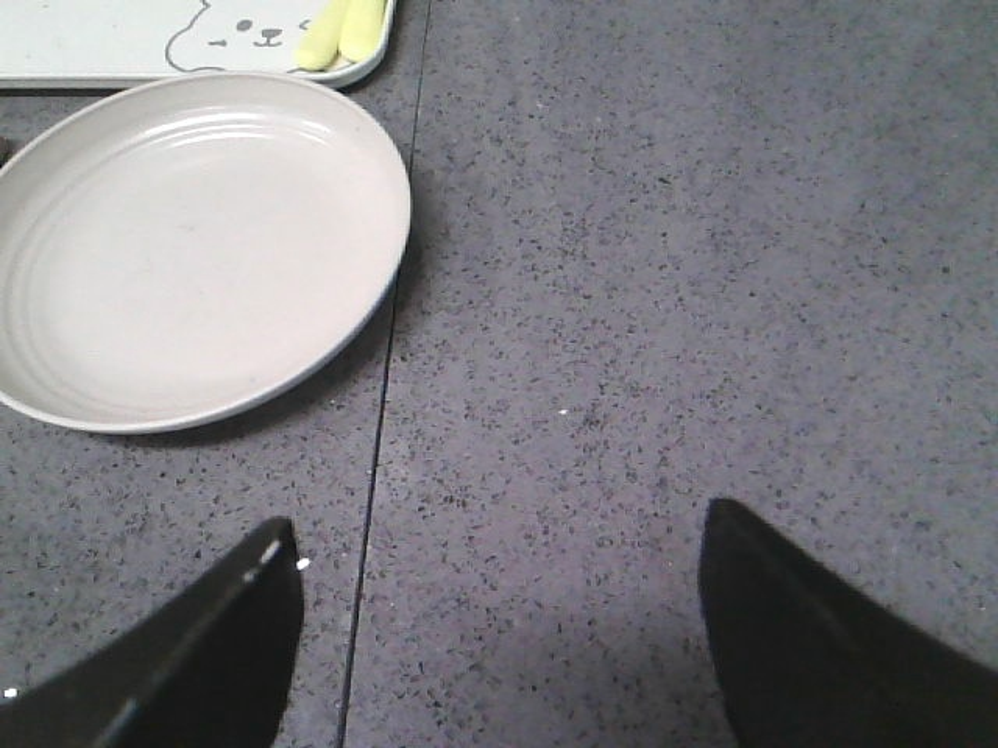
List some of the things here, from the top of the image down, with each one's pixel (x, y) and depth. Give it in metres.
1. yellow utensil: [322, 39], 0.429 m
2. white tray: [61, 44], 0.455 m
3. white oval plate: [175, 254], 0.355 m

